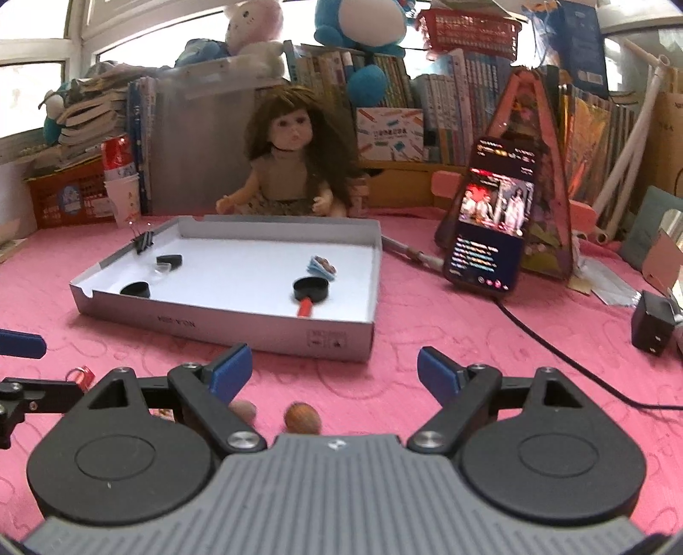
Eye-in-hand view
Is the distance from the camera to the point at (98, 226) greater than the distance to the point at (585, 129)?
1) No
2) Yes
2
Is the distance from the camera to the point at (308, 145) greater than the distance to the point at (305, 341)?
1) Yes
2) No
1
Is the distance from the camera to the point at (111, 139) greater than the distance to the point at (507, 389)?
1) No
2) Yes
2
how far away is the point at (586, 383) from the camera in this shot
1) 328 millimetres
2) 180 millimetres
3) 599 millimetres
4) 98 millimetres
2
